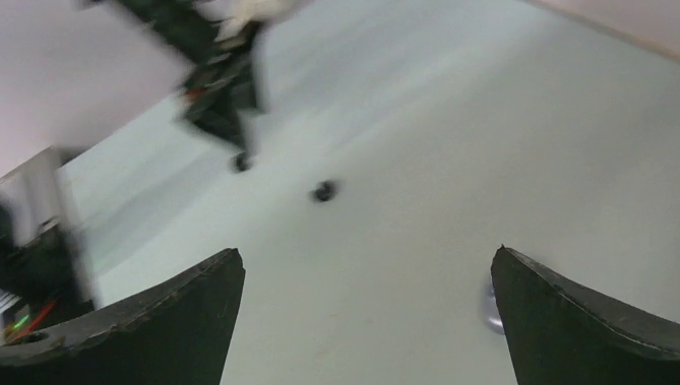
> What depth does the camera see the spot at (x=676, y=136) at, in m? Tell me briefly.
The distance from the camera to the spot at (x=676, y=136) is 0.431 m.
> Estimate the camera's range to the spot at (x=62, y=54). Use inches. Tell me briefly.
The depth of the spot at (x=62, y=54) is 28.2 in.
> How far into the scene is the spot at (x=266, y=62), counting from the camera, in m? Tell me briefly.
Along the camera's viewing axis, the spot at (x=266, y=62) is 0.734 m out.
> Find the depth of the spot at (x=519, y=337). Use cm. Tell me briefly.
Seen from the camera, the spot at (x=519, y=337) lies at a depth of 11.8 cm.
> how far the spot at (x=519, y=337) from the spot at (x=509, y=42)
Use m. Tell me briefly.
The distance separating the spot at (x=519, y=337) and the spot at (x=509, y=42) is roughly 0.561 m.
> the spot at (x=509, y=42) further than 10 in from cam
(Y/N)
Y
